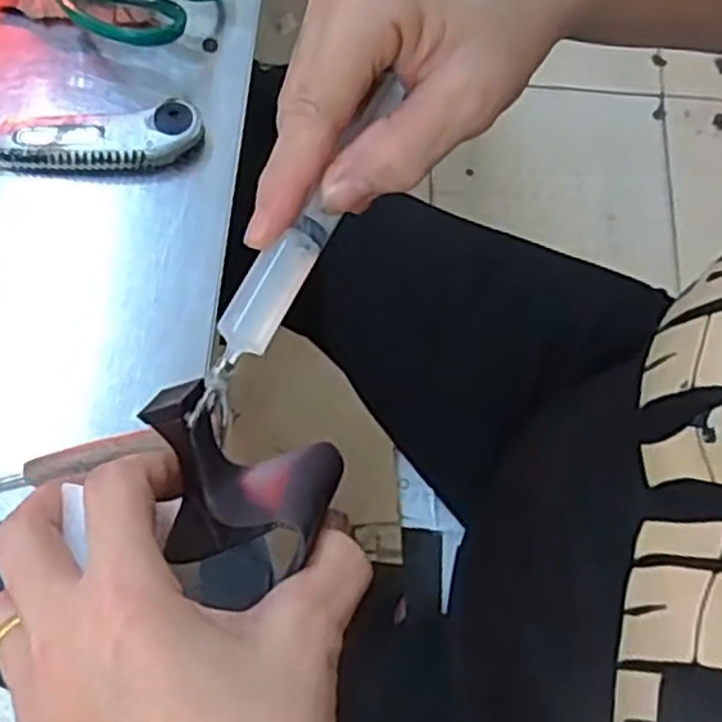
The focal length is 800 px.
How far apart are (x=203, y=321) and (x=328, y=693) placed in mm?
262

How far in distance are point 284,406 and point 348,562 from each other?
936 mm

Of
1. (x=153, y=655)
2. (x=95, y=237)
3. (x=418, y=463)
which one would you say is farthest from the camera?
(x=418, y=463)

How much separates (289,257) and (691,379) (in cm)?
13.3

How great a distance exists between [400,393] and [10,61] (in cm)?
35.7

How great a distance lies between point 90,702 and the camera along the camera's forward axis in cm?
21.2

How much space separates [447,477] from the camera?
58.8 cm

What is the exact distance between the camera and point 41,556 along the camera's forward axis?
9.38 inches

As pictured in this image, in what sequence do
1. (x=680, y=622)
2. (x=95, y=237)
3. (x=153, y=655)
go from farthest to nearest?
(x=95, y=237), (x=680, y=622), (x=153, y=655)

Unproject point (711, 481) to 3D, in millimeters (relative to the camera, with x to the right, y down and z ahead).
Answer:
(102, 34, 265)

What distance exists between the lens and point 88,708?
0.697 ft

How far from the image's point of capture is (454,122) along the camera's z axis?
0.852ft

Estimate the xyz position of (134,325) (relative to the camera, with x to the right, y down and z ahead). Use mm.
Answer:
(-127, -20, 432)

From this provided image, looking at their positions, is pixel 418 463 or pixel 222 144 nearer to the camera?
pixel 222 144

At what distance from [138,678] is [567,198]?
4.318ft

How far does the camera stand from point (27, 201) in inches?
17.62

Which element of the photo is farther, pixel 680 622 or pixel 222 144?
pixel 222 144

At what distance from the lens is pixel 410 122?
257mm

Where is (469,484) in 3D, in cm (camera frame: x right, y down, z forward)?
(7.0, 8.2, 58.4)

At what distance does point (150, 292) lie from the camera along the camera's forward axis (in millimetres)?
439

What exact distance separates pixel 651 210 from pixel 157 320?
1164 millimetres

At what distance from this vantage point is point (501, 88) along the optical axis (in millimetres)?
263

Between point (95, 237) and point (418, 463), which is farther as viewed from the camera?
point (418, 463)
